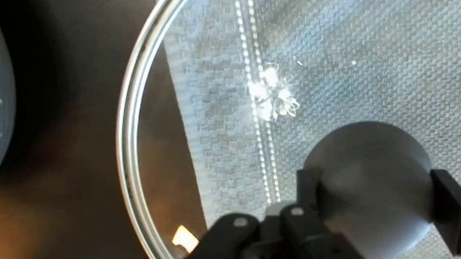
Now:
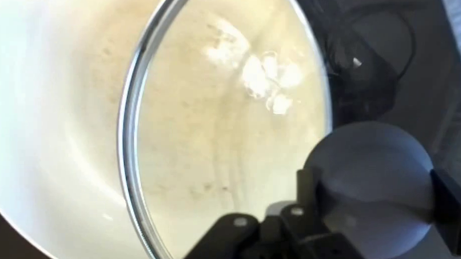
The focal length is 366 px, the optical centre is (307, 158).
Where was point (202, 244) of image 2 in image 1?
on the gripper
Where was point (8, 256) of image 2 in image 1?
out of view
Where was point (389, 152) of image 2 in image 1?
moved
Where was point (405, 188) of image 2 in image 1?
moved
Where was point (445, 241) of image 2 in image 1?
on the gripper
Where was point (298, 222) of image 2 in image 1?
on the gripper
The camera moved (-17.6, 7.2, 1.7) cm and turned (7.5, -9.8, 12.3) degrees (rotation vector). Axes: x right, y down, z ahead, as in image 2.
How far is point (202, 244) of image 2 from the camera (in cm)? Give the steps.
Match in image 1: it moves with the camera, so can't triangulate
Depth ~ 10.6 cm
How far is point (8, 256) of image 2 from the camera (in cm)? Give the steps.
Match in image 1: out of view, so can't triangulate
Depth ~ 34.3 cm
